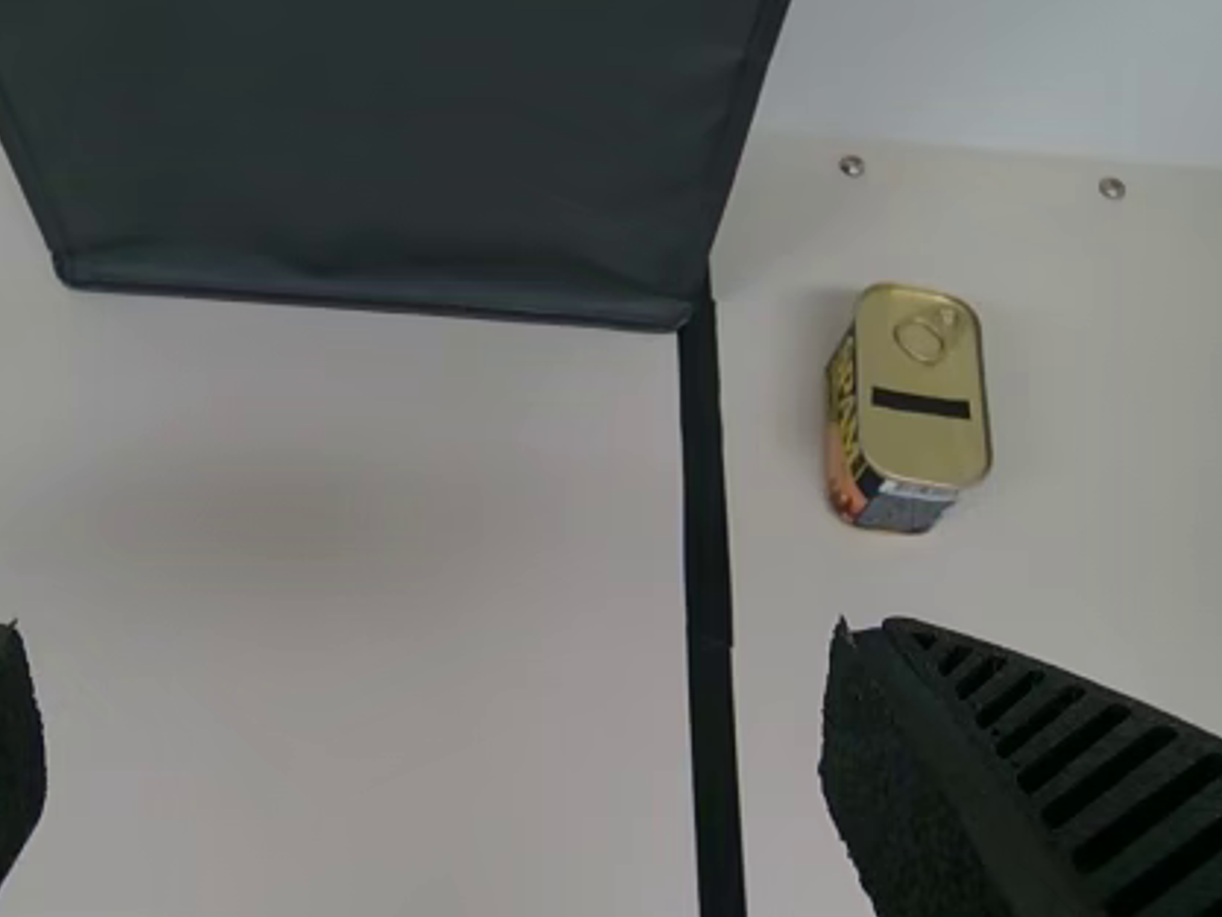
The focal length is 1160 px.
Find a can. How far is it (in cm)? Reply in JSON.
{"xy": [906, 399], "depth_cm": 47.9}
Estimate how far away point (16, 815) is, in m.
0.11
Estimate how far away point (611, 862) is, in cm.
43.3
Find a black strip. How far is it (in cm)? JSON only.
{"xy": [698, 350], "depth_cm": 54.0}
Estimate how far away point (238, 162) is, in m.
0.47
